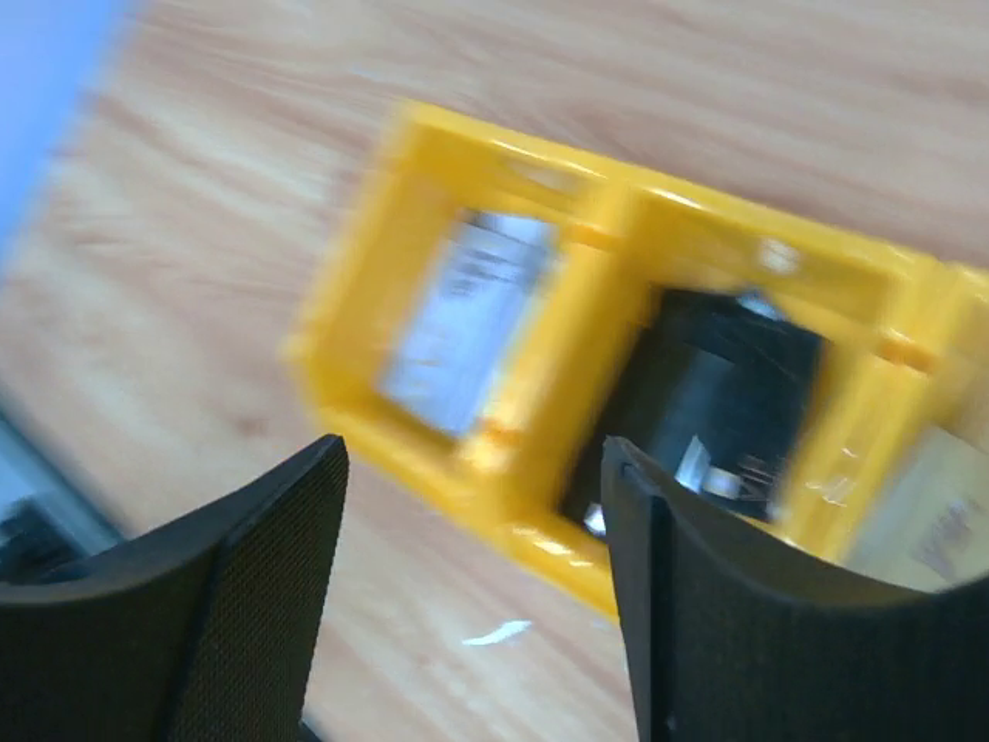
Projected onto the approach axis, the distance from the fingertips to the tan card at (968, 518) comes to 4 centimetres.
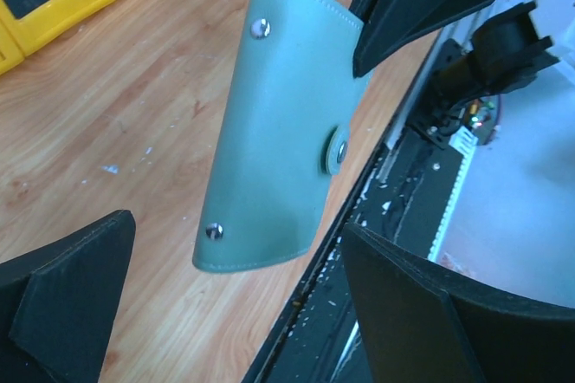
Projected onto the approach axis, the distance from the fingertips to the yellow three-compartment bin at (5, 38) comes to 21 centimetres.
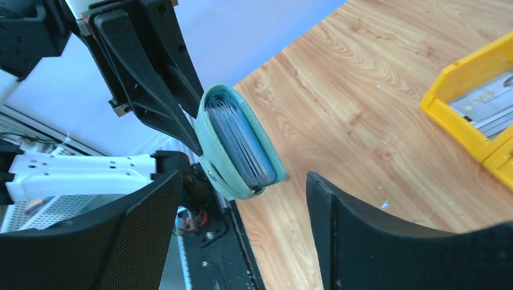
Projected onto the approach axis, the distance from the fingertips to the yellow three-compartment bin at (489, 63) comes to 24 centimetres.
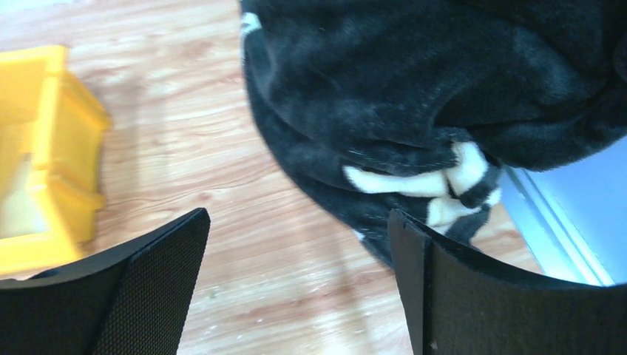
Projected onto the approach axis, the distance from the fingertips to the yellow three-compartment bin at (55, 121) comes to 11 centimetres.
